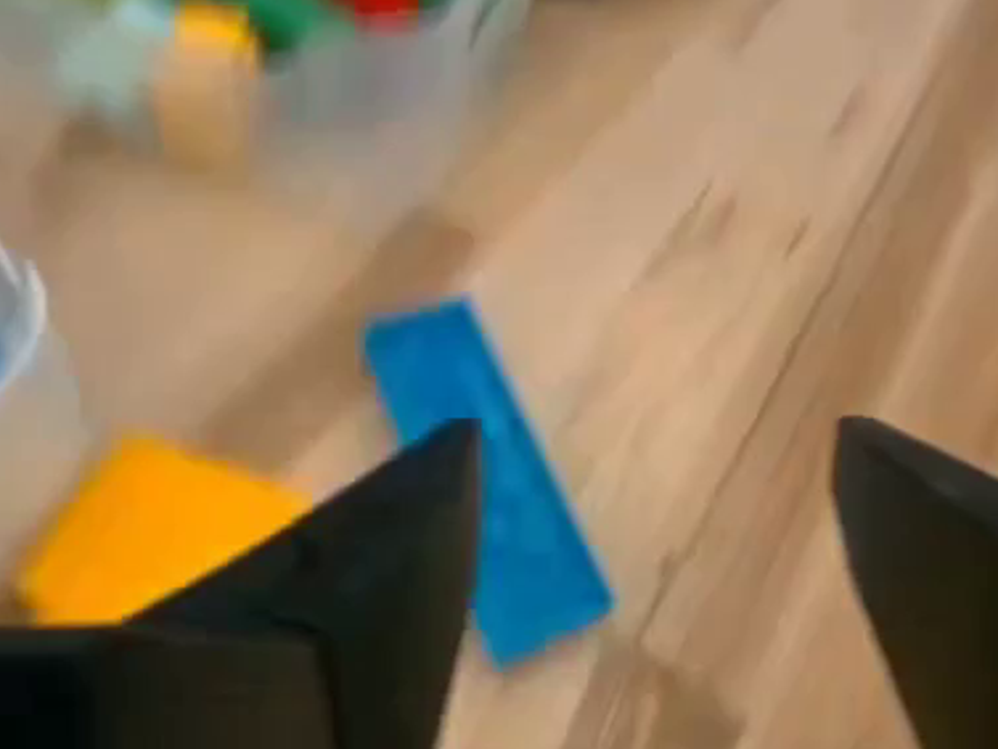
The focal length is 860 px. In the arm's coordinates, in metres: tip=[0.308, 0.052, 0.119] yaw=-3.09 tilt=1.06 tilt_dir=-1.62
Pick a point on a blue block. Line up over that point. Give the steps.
Blue block: at (544, 591)
Going straight down, the gripper lands at: (543, 721)
Gap right in the picture ≈ -0.003 m
Gap up in the picture ≈ 0.027 m
Picture right, in the arm's axes = (cos(yaw), sin(yaw)) = (cos(-3.09), sin(-3.09)) = (-0.999, -0.052)
Picture up, in the arm's axes = (-sin(yaw), cos(yaw)) = (0.052, -0.999)
Move = gap right * picture right + gap up * picture up = -0.003 * (-0.999, -0.052) + 0.027 * (0.052, -0.999) = (0.004, -0.027) m
New position = tip + move = (0.308, 0.052) + (0.004, -0.027) = (0.312, 0.025) m
Distance to move = sqrt(0.004^2 + (-0.027)^2) = 0.027 m
Lined up before moving (within 0.02 m)? 0.027 >= 0.02, so no
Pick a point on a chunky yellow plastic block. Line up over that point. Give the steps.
Chunky yellow plastic block: at (173, 512)
Going straight down, the gripper lands at: (543, 721)
Gap right in the picture ≈ -0.087 m
Gap up in the picture ≈ 0.029 m
Picture right, in the arm's axes = (cos(yaw), sin(yaw)) = (cos(-3.09), sin(-3.09)) = (-0.999, -0.052)
Picture up, in the arm's axes = (-sin(yaw), cos(yaw)) = (0.052, -0.999)
Move = gap right * picture right + gap up * picture up = -0.087 * (-0.999, -0.052) + 0.029 * (0.052, -0.999) = (0.088, -0.024) m
New position = tip + move = (0.308, 0.052) + (0.088, -0.024) = (0.396, 0.028) m
Distance to move = sqrt(0.088^2 + (-0.024)^2) = 0.091 m
Lined up before moving (within 0.02 m)? 0.091 >= 0.02, so no
